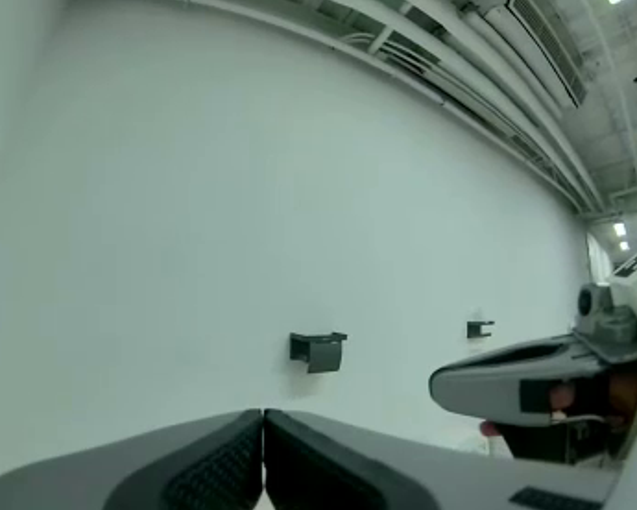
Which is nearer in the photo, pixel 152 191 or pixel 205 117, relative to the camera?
pixel 152 191

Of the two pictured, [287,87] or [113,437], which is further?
[287,87]

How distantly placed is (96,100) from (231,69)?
56.7cm

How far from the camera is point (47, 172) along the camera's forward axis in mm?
609

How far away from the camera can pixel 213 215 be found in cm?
88.3

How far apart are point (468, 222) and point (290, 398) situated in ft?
4.857

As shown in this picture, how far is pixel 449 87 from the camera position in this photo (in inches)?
68.43

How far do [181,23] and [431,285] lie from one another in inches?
67.66

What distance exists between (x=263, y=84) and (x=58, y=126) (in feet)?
2.727

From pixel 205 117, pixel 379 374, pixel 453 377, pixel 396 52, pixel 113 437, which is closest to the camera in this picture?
pixel 453 377

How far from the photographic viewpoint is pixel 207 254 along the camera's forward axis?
850 millimetres

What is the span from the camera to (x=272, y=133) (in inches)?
42.16

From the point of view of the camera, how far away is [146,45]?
2.804ft

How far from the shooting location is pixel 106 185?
0.710 m

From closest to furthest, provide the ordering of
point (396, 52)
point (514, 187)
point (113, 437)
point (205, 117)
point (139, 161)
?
point (113, 437), point (139, 161), point (205, 117), point (396, 52), point (514, 187)

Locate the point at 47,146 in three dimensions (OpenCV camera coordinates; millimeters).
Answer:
(-860, -381, 615)

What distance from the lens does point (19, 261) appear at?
52.9 cm

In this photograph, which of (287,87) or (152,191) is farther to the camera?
(287,87)

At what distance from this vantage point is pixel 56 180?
2.047 feet

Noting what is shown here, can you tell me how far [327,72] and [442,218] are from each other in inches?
38.87

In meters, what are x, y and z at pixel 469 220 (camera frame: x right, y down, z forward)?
(0.964, -0.221, 1.723)

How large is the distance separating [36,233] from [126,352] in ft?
1.532

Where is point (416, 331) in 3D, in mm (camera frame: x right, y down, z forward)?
(471, 356, 1292)
